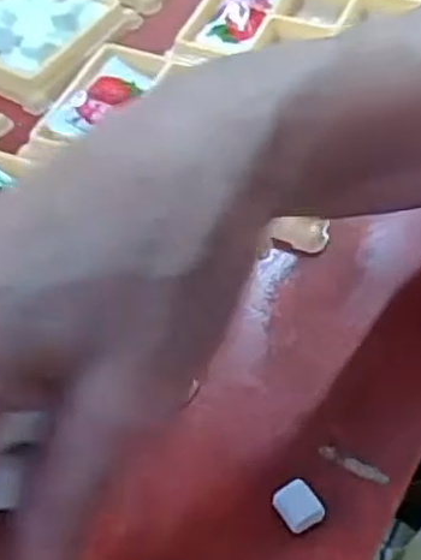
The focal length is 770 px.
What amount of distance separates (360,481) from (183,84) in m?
0.14

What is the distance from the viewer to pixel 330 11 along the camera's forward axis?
389 millimetres

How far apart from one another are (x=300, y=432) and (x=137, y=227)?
0.12 meters

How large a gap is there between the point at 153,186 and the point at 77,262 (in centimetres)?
2.2

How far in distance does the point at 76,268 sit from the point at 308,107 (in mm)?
63

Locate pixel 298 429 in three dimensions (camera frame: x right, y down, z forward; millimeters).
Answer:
(30, 51, 253)

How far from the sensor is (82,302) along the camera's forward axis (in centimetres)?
15.0

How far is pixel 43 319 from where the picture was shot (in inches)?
5.84

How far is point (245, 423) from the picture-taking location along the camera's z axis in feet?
0.84

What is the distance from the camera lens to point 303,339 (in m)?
0.28

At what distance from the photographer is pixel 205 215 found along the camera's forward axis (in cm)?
15.8

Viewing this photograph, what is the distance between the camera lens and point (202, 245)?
156 millimetres

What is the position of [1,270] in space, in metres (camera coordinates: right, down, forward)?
(-0.039, -0.001, 0.150)

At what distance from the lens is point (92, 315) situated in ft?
0.49

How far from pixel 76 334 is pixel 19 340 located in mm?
11

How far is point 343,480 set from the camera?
0.24 meters

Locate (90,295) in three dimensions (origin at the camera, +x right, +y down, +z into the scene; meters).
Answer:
(-0.023, 0.003, 0.151)
